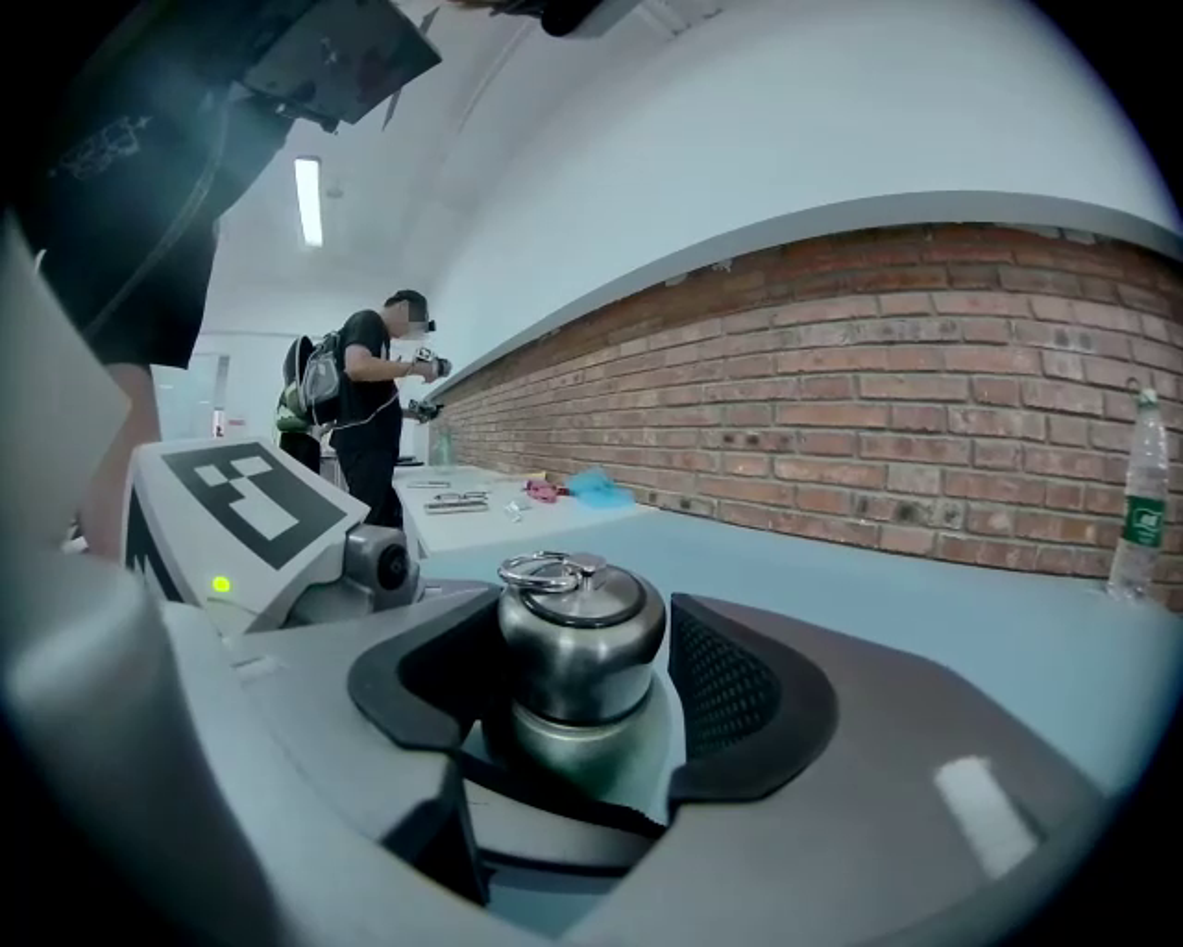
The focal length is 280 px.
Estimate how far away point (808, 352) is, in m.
0.468
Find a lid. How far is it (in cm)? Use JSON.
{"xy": [577, 590], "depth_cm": 7.7}
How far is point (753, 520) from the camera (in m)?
0.575
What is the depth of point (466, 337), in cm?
167.3
